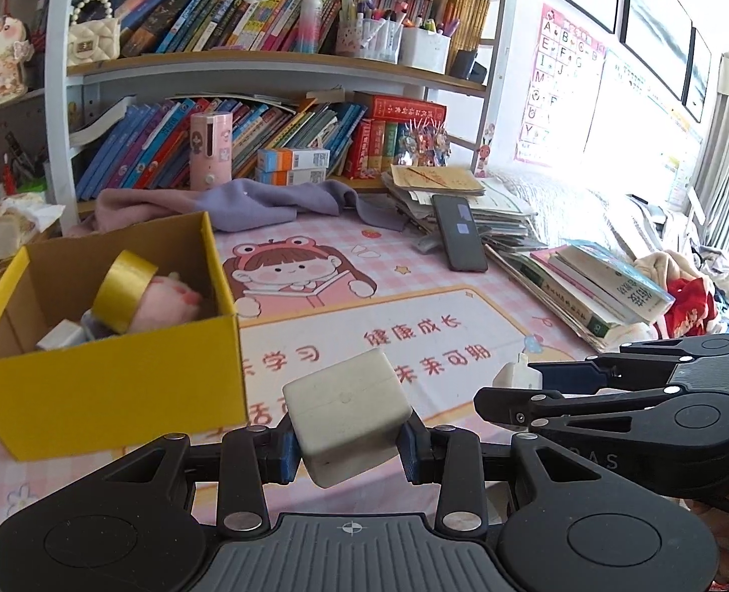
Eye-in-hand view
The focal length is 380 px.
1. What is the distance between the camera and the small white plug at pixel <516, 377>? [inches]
7.6 inches
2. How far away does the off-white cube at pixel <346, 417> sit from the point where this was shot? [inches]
4.5 inches
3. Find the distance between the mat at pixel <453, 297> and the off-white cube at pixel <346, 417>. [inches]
18.1 inches
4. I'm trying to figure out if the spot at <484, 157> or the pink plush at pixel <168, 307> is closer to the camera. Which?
the pink plush at pixel <168, 307>
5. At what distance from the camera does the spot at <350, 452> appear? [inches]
4.4 inches
